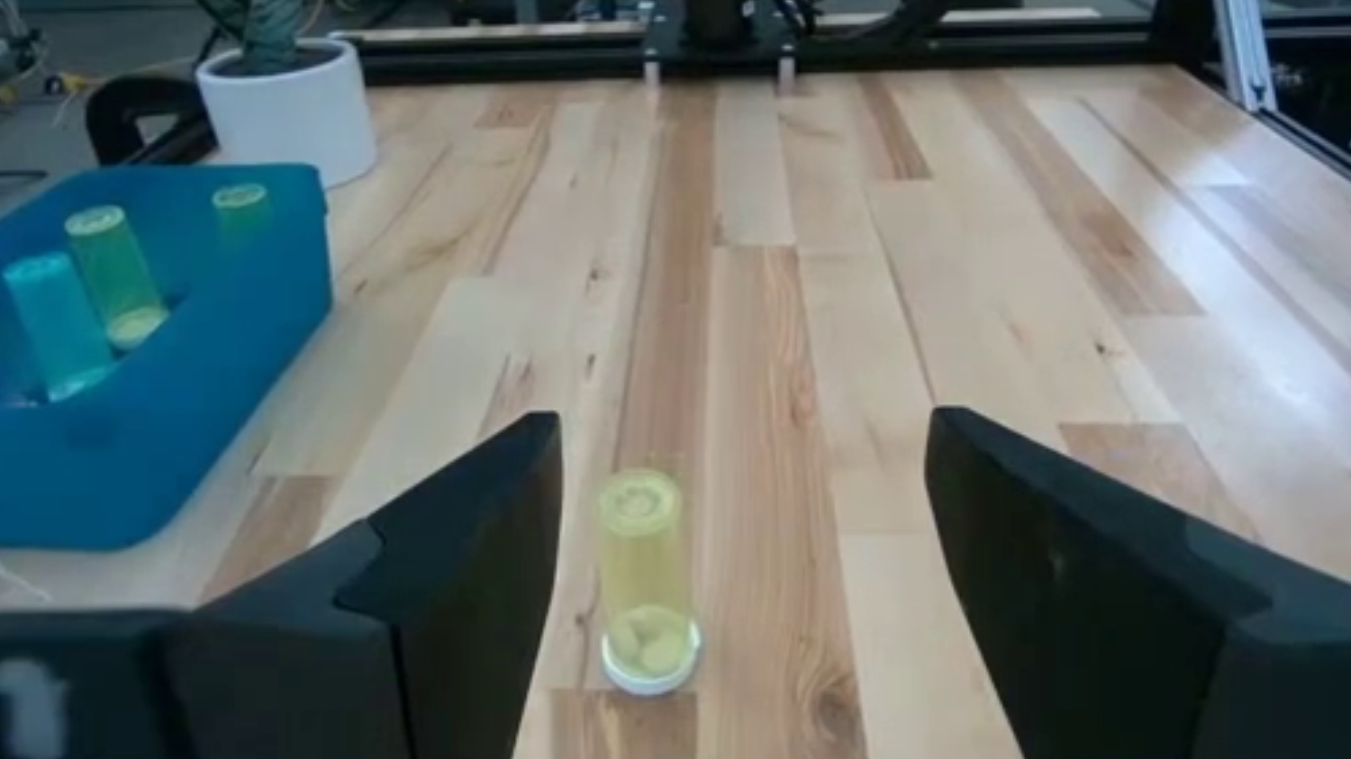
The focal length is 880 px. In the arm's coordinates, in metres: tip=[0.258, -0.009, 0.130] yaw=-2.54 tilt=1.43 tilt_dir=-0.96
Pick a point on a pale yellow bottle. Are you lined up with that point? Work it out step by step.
Pale yellow bottle: at (644, 582)
Going straight down, the gripper lands: below the picture
Gap right in the picture ~ -0.021 m
Gap up in the picture ~ 0.076 m
Picture right, in the arm's axes = (cos(yaw), sin(yaw)) = (cos(-2.54), sin(-2.54)) = (-0.824, -0.566)
Picture up, in the arm's axes = (-sin(yaw), cos(yaw)) = (0.566, -0.824)
Move = gap right * picture right + gap up * picture up = -0.021 * (-0.824, -0.566) + 0.076 * (0.566, -0.824) = (0.060, -0.051) m
New position = tip + move = (0.258, -0.009) + (0.060, -0.051) = (0.318, -0.060) m
Distance to move = sqrt(0.060**2 + (-0.051)**2) = 0.079 m
Lined up (within 0.02 m)? 0.079 >= 0.02, so no
